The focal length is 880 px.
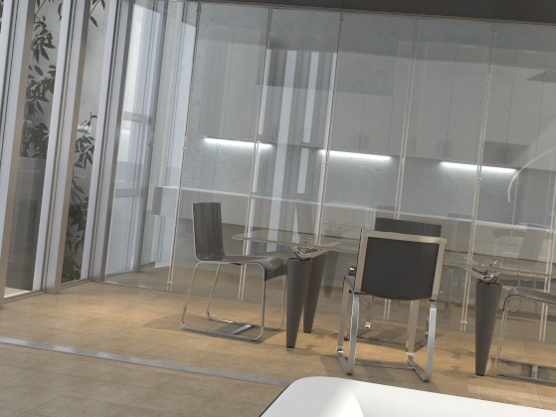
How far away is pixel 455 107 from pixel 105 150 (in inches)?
128

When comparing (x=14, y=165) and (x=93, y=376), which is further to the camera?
(x=14, y=165)

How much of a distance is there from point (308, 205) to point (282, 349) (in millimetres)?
1998

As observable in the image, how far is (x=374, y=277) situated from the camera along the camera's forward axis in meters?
5.57

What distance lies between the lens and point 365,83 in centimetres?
774

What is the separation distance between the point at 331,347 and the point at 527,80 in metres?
2.92

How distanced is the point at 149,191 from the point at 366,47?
2.39 m

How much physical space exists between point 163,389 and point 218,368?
64 centimetres

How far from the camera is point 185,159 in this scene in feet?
26.6

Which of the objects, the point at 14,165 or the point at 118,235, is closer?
the point at 14,165

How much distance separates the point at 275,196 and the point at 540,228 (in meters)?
2.33

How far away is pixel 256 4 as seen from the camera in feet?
26.0

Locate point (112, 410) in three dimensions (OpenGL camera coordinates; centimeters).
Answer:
(-80, -98, -437)

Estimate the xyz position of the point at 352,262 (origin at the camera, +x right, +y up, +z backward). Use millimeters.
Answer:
(660, -472, -7817)

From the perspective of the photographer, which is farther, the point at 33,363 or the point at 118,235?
the point at 118,235

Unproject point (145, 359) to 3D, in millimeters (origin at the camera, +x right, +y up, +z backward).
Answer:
(-800, -912, -5432)

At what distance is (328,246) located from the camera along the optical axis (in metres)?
6.14

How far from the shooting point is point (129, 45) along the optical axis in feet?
27.1

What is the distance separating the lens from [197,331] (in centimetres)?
648

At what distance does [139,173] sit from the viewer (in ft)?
27.0

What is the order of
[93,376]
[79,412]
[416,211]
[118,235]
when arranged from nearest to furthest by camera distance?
[79,412] → [93,376] → [416,211] → [118,235]

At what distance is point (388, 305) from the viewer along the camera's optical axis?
7.79 metres

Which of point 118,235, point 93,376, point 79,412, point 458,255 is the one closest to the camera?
point 79,412
